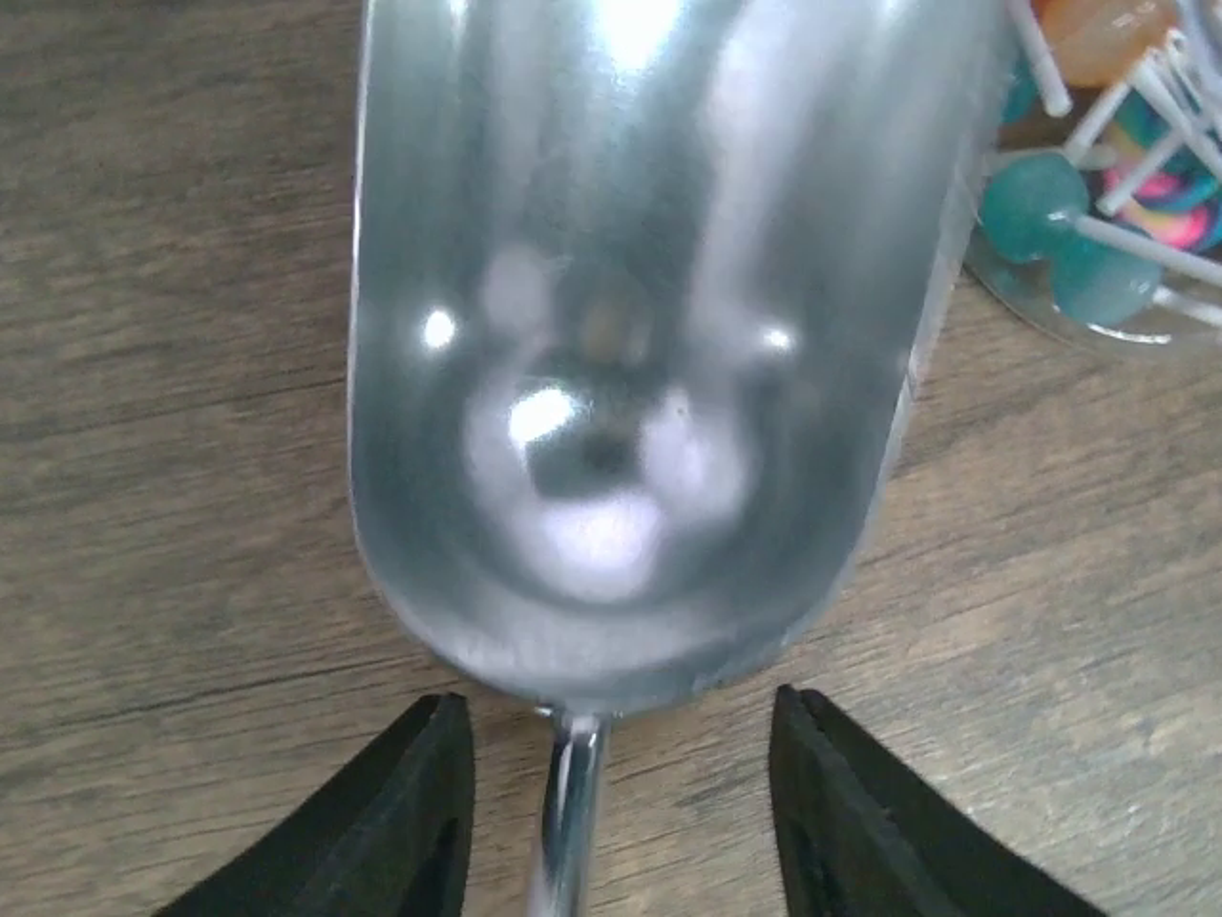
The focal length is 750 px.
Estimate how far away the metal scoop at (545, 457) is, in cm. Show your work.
Actual span ≈ 8.5 cm
Edges: (350, 457), (892, 457)
Apparent span = 892 − 350 = 542 px
Distance from the camera = focal length × actual span ÷ apparent span = 750 × 8.5 ÷ 542 = 11.8 cm
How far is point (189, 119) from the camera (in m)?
0.11
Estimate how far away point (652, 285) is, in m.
0.11
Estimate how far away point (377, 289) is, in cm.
11.4
